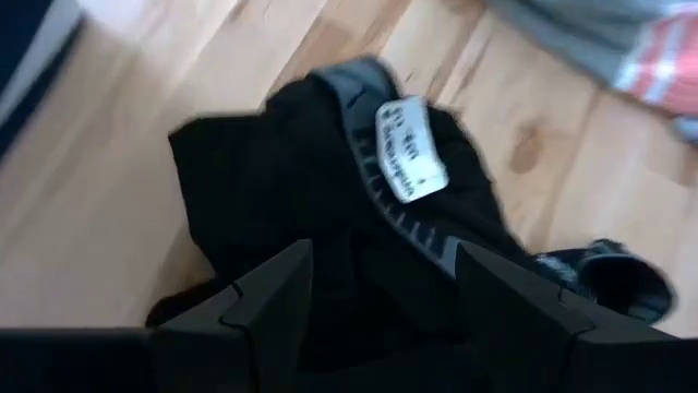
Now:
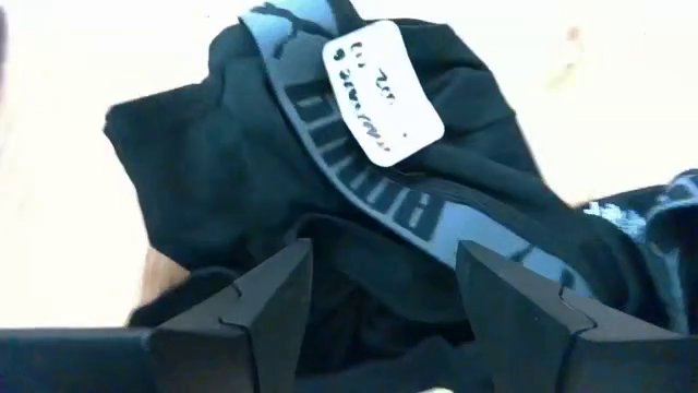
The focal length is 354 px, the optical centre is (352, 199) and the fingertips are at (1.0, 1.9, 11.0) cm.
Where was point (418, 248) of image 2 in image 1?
[432, 263]
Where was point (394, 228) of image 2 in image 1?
[416, 245]
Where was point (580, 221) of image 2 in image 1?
[534, 265]
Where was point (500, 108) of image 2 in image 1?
[481, 177]
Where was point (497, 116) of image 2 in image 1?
[480, 181]
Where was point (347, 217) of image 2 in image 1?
[376, 235]
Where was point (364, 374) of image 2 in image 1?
[368, 373]
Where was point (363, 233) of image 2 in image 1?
[387, 252]
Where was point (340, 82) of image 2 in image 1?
[382, 134]
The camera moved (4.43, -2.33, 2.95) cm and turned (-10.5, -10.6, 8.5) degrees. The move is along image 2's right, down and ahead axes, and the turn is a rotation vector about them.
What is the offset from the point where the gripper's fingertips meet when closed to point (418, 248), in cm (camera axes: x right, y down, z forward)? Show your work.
In image 1: (432, 263)
Lens distortion: small
Corrected for the turn = (432, 263) rotated by (10.5, 10.6, -8.5) degrees = (507, 181)
Shift in x = 507 - 418 = 89 px
Pixels from centre = 507 - 352 = 155 px
Depth = (focal length * move right - pixels from centre * move ahead) / shift = (354 * 4.43 - 155 * 2.95) / 89 = (1568.22 - 457.25) / 89 = 1110.97 / 89 = 12.5 cm
Right of the camera = (x - centre x) * depth / focal length = (418 - 352) * 12.5 / 354 = 2.3 cm
Down from the camera = (y - centre y) * depth / focal length = (248 - 199) * 12.5 / 354 = 1.7 cm
From the fingertips = (right, down, depth) - fingertips = (2.3, 1.7, 12.5) - (1.0, 1.9, 11.0) = (1.3, -0.2, 1.5) cm
Between the fingers? no
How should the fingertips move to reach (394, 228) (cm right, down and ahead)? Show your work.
In image 1: (416, 245)
Lens distortion: small
Corrected for the turn = (416, 245) rotated by (10.5, 10.6, -8.5) degrees = (488, 165)
Shift in x = 488 - 394 = 94 px
Pixels from centre = 488 - 352 = 136 px
Depth = (focal length * move right - pixels from centre * move ahead) / shift = (354 * 4.43 - 136 * 2.95) / 94 = (1568.22 - 401.2) / 94 = 1167.02 / 94 = 12.4 cm
Right of the camera = (x - centre x) * depth / focal length = (394 - 352) * 12.4 / 354 = 1.5 cm
Down from the camera = (y - centre y) * depth / focal length = (228 - 199) * 12.4 / 354 = 1.0 cm
From the fingertips = (right, down, depth) - fingertips = (1.5, 1.0, 12.4) - (1.0, 1.9, 11.0) = (0.5, -0.9, 1.4) cm
Between the fingers? no
